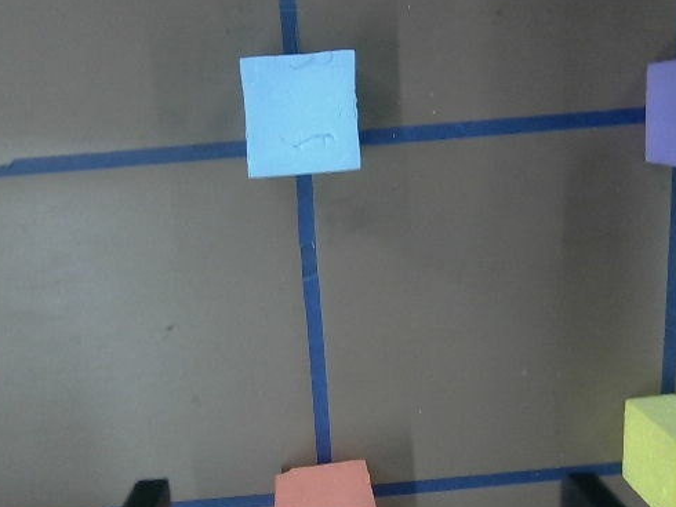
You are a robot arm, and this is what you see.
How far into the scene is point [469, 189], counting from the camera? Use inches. 16.0 in, roughly.
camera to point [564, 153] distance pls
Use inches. Approximately 16.0 in.
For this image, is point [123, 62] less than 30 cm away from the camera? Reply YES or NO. NO
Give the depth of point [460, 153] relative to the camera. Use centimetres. The camera is 40.2 cm from point [460, 153].
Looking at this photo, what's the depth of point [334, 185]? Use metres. It's about 0.401 m away.
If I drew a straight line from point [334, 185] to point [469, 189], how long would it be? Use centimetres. Estimated: 8.5 cm.
